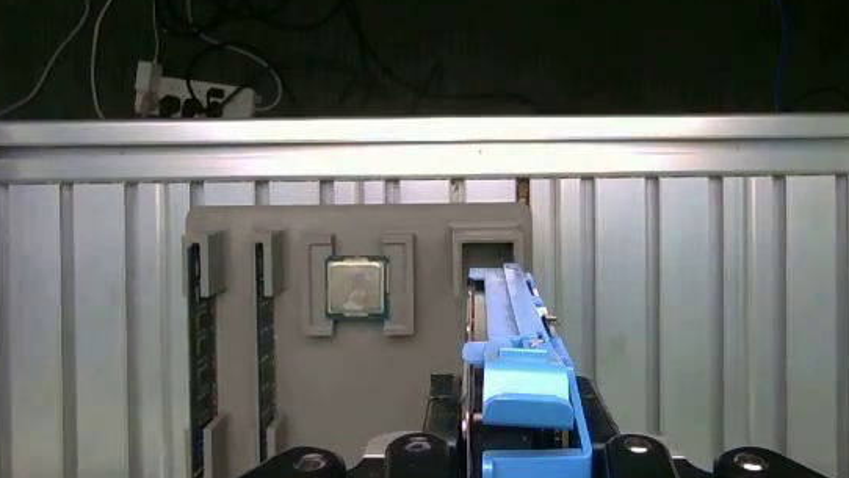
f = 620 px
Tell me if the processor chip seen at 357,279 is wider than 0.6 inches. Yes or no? yes
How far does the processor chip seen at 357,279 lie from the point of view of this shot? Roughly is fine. Looks like 0.36 metres.
